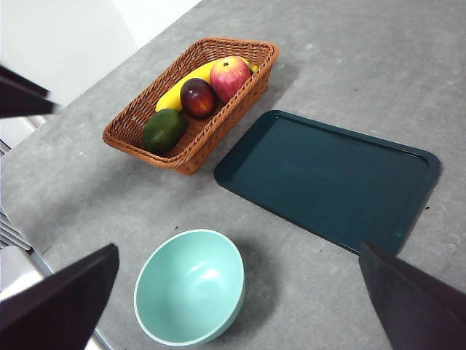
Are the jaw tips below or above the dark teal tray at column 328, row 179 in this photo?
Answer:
In the photo, the jaw tips are below the dark teal tray at column 328, row 179.
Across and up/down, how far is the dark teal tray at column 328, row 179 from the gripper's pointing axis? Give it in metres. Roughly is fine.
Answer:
The gripper should go 0.12 m right and 0.09 m down.
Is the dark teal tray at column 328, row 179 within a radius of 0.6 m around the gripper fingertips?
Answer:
Yep
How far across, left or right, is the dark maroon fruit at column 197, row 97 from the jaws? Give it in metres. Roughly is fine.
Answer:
0.07 m left.
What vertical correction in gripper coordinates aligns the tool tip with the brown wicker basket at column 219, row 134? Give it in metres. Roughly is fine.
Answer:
The gripper should go 0.06 m down.
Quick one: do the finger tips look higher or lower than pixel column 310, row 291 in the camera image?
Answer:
In the camera image, the finger tips appear higher than pixel column 310, row 291.
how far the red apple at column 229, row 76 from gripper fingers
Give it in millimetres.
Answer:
That's about 442 mm.
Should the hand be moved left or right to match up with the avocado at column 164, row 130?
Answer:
left
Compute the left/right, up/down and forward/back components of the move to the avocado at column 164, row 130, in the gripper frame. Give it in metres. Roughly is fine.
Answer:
The TCP reaches the avocado at column 164, row 130 after a tool-frame translation of 0.12 m left, 0.05 m down and 0.41 m forward.
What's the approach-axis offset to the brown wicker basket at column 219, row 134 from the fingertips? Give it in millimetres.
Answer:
Around 393 mm forward.
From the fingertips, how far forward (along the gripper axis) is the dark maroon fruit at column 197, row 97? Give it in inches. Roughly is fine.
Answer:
Approx. 17 in.
